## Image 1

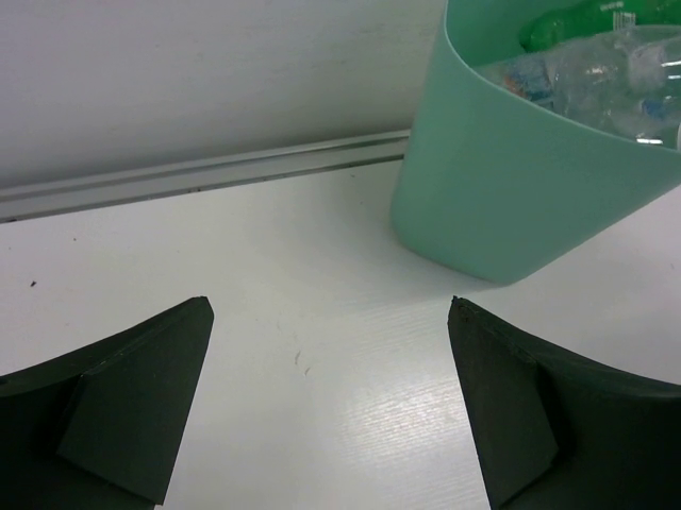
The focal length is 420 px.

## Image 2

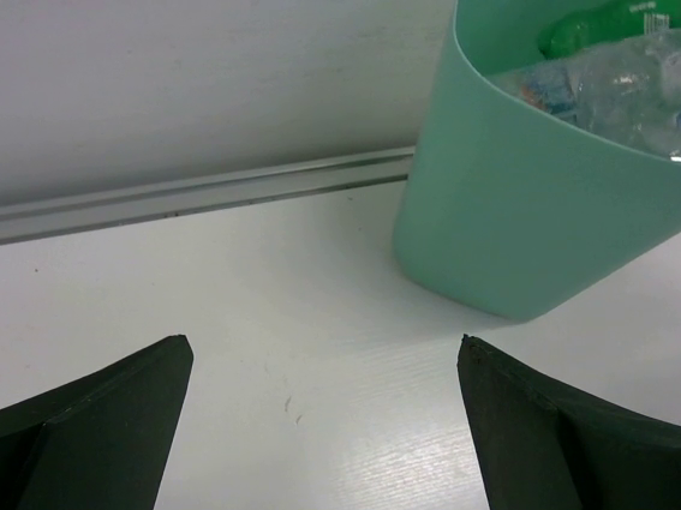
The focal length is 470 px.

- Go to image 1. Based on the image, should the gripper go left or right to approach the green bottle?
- Right
